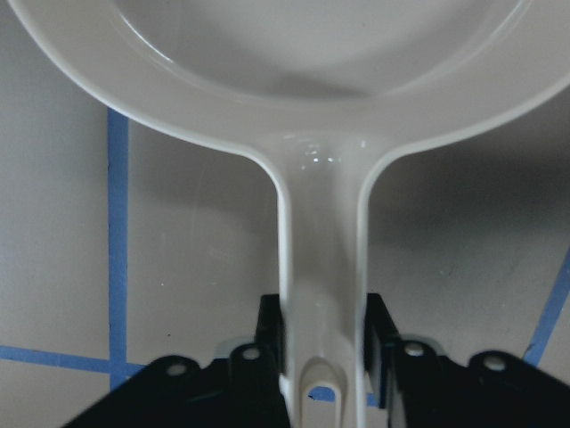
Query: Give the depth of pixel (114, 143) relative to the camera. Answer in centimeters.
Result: About 20.2 centimeters from the camera.
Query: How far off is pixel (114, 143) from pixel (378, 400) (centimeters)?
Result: Around 16.5 centimeters, point to point.
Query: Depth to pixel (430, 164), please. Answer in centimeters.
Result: It's 20.2 centimeters away.
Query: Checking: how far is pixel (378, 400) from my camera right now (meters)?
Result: Looks like 0.121 meters.
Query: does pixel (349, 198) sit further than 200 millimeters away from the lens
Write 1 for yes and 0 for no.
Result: 0
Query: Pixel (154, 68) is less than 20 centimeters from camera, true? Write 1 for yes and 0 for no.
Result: 1
